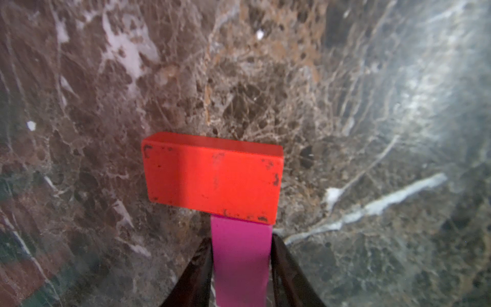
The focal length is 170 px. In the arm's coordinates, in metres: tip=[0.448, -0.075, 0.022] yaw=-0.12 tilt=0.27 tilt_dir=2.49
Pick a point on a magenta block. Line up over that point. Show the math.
Magenta block: pixel (240, 262)
Spot straight below the gripper: (241, 246)
Error right in the image ≈ 0.002 m
Error up in the image ≈ 0.000 m
Image right, in the arm's axes = (cos(yaw), sin(yaw)) = (cos(-0.12), sin(-0.12)) = (0.993, -0.120)
Image up, in the arm's axes = (-sin(yaw), cos(yaw)) = (0.120, 0.993)
Move = error right · image right + error up · image up = 0.002 · (0.993, -0.120) + 0.000 · (0.120, 0.993) = (0.002, 0.000) m
New position = tip + move = (0.448, -0.075) + (0.002, 0.000) = (0.450, -0.075) m
Distance to move = √(0.002² + 0.000²) = 0.002 m
Lined up before the move (within 0.02 m)? 0.002 < 0.02, so yes
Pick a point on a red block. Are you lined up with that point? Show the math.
Red block: pixel (212, 175)
Spot straight below the gripper: (241, 246)
Error right in the image ≈ -0.009 m
Error up in the image ≈ 0.045 m
Image right, in the arm's axes = (cos(yaw), sin(yaw)) = (cos(-0.12), sin(-0.12)) = (0.993, -0.120)
Image up, in the arm's axes = (-sin(yaw), cos(yaw)) = (0.120, 0.993)
Move = error right · image right + error up · image up = -0.009 · (0.993, -0.120) + 0.045 · (0.120, 0.993) = (-0.004, 0.046) m
New position = tip + move = (0.448, -0.075) + (-0.004, 0.046) = (0.444, -0.029) m
Distance to move = √((-0.004)² + 0.046²) = 0.046 m
Lined up (within 0.02 m)? 0.046 ≥ 0.02, so no
